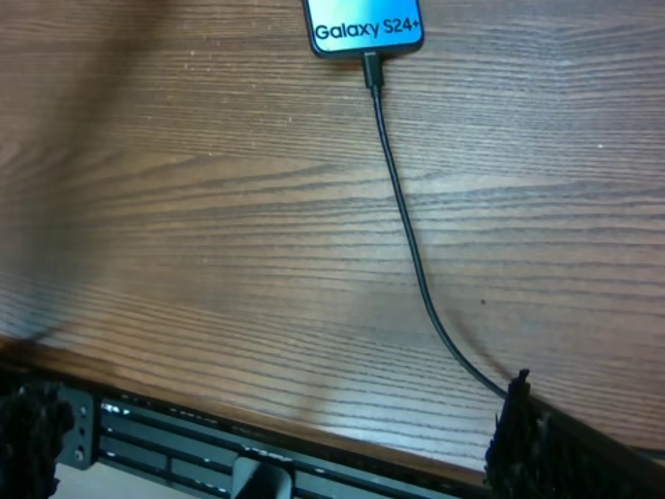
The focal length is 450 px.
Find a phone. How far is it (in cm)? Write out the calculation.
Pixel: (356, 27)
Edge pixels: (308, 29), (423, 29)
Apparent size = 423 − 308 = 115 px
True size ≈ 7.5 cm
Distance = focal length × true size ÷ apparent size = 450 × 7.5 ÷ 115 = 29.3 cm
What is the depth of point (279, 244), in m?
0.34
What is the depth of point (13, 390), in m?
0.39
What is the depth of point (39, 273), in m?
0.41
